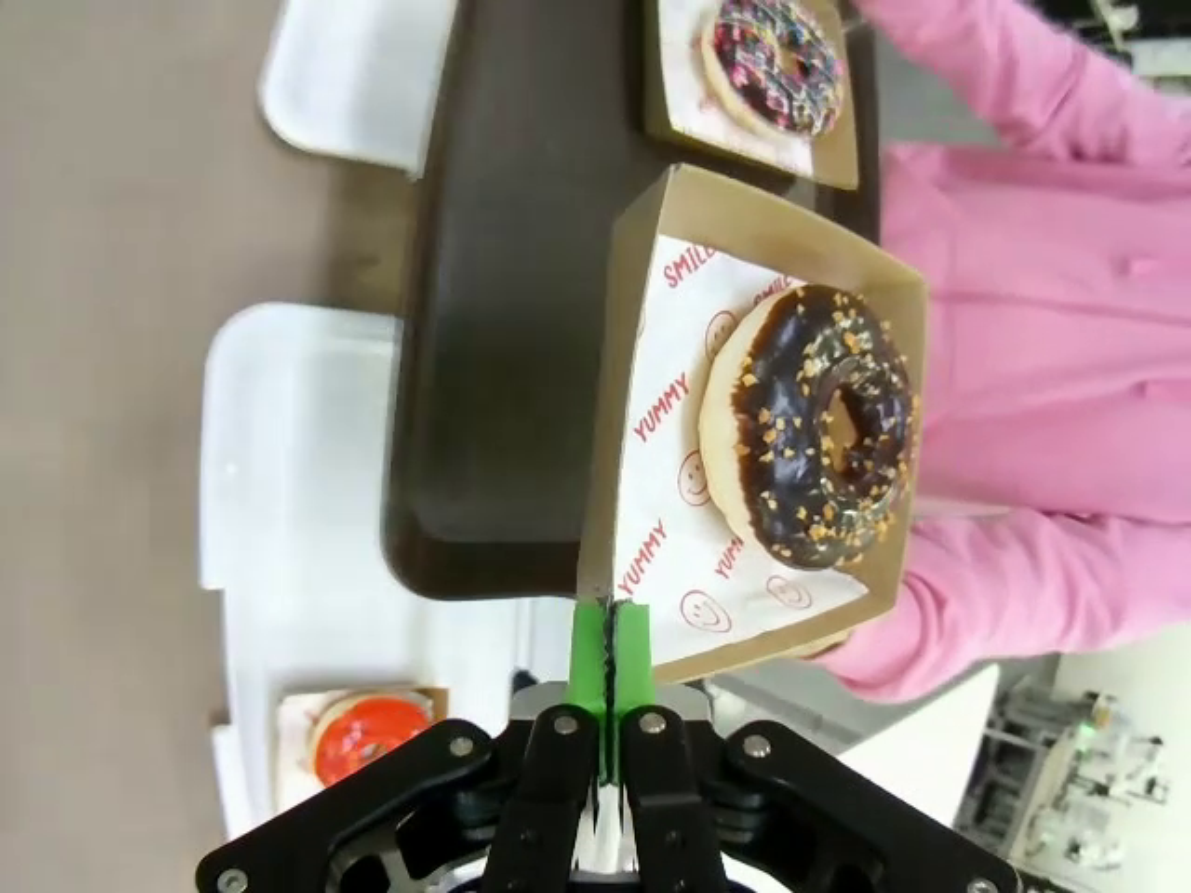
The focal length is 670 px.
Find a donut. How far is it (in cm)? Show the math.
Position in the image: (795, 492)
Endpoints: (787, 564), (826, 284)
Apparent size = √((826 − 787)² + (564 − 284)²) = 283 px
Real size ≈ 8.3 cm
Distance from the camera = focal length × real size ÷ apparent size = 670 × 8.3 ÷ 283 = 19.7 cm
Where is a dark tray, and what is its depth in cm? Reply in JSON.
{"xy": [544, 153], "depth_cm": 28.2}
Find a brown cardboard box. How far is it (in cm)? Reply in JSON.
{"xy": [696, 205], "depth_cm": 16.7}
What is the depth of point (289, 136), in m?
0.366
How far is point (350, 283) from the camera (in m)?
0.430
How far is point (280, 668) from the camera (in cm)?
41.7
